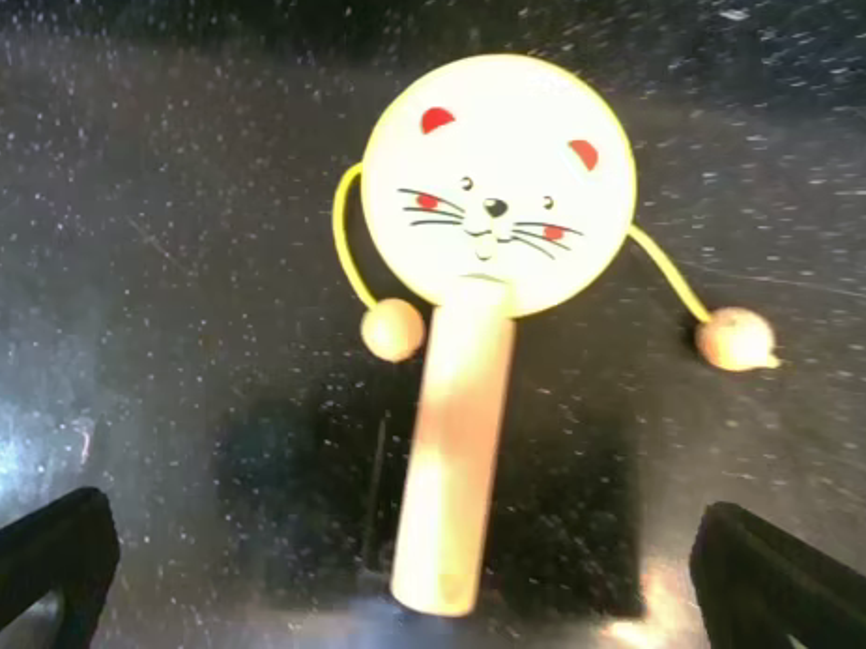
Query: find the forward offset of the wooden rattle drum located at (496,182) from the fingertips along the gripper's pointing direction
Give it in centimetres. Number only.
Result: 3.0
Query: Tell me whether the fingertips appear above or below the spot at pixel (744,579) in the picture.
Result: above
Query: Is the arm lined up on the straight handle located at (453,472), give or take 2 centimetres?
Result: yes
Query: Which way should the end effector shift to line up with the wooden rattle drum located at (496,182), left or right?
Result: right
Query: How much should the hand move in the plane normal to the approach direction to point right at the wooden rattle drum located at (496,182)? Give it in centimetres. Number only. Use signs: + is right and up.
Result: (1.5, 4.5)
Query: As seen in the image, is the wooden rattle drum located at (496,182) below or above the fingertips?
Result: above
